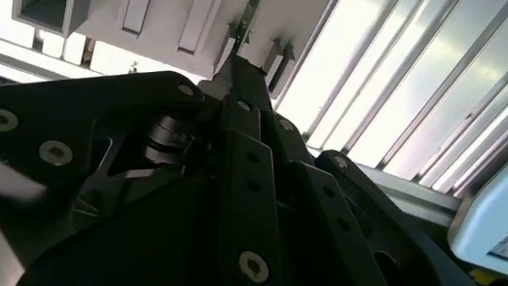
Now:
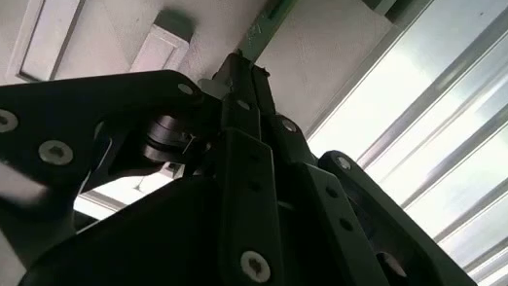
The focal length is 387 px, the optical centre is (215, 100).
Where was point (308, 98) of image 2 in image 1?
[307, 18]
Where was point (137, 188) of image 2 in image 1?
hidden
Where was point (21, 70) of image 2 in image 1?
[123, 26]
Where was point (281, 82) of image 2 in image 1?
[287, 9]
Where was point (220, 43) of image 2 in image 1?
out of view
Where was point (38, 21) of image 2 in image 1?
out of view
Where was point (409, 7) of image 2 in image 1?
out of view
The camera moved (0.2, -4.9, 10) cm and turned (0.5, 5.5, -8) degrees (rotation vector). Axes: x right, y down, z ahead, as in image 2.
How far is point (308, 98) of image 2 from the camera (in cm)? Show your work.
Same point in image 1: (307, 18)
Lens distortion: small
Without the rotation = (307, 18) rotated by (-0.5, -5.5, 8) degrees = (278, 34)
Disparity in y = 34 - 98 = -64 px
Pixels from centre = 34 - 100 = -66 px
Depth = (focal length * move down - pixels from centre * move ahead) / disparity = (387 * (-4.9) - (-66) * 10) / (-64) = (-1896.3 - (-660)) / (-64) = -1236.3 / (-64) = 19.3 cm
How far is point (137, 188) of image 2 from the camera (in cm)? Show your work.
Same point in image 1: hidden, so can't triangulate
Depth ≈ 23.2 cm
